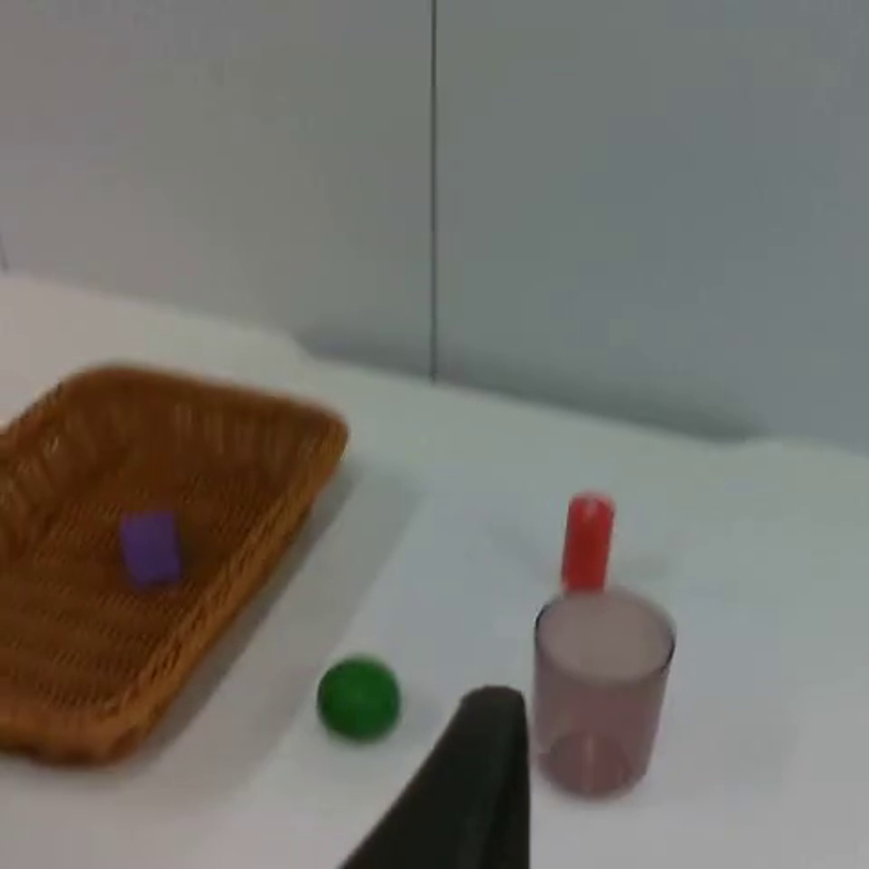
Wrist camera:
A gripper closing on the translucent cup needs an opening of about 63 millimetres.
The estimated width of the green ball is 42 millimetres.
Along its longest axis, the translucent cup measures 105 millimetres.
